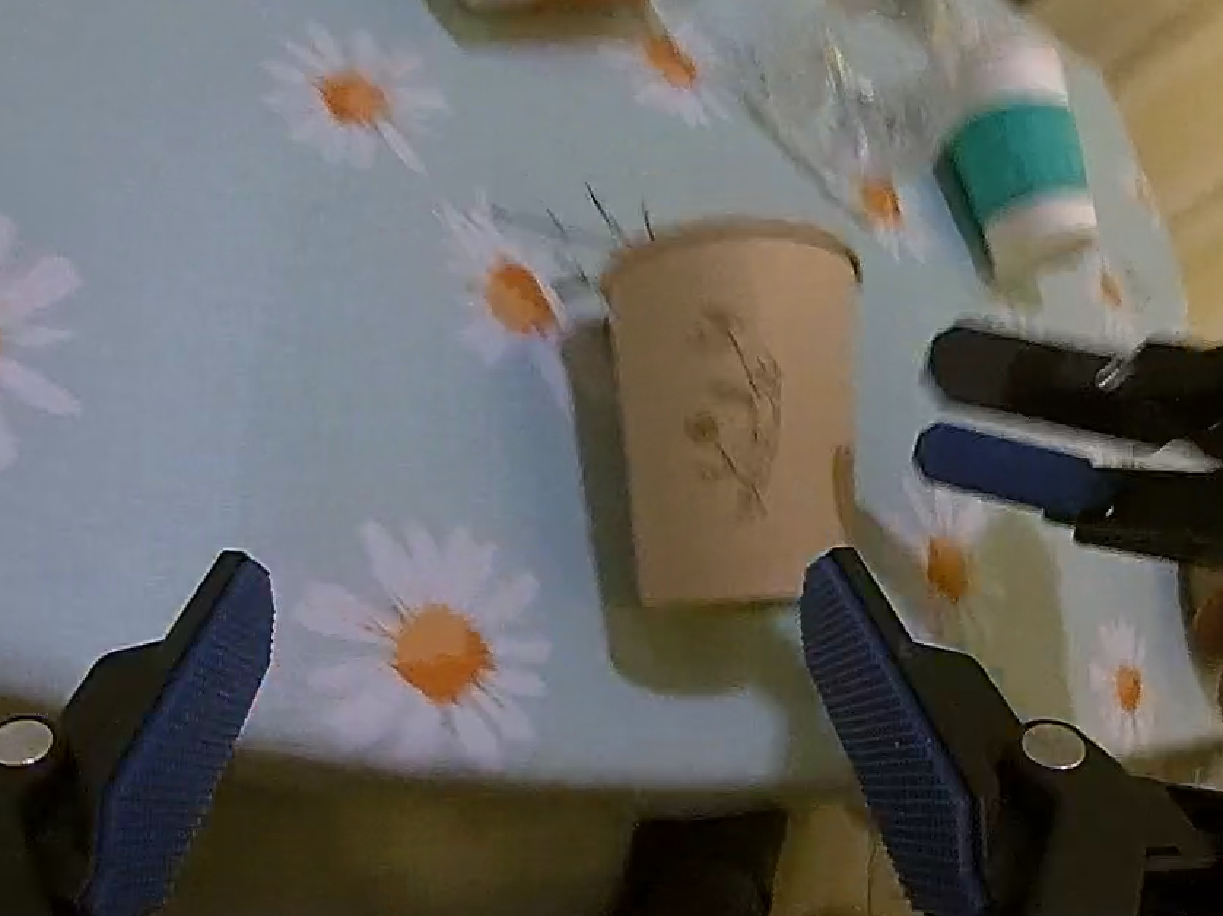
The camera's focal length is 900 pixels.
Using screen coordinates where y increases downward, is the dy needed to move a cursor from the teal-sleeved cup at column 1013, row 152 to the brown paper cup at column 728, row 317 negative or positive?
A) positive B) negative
A
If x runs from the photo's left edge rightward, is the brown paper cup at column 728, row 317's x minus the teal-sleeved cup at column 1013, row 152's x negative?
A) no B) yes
B
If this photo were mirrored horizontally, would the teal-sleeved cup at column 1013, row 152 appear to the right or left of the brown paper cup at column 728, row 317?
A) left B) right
A
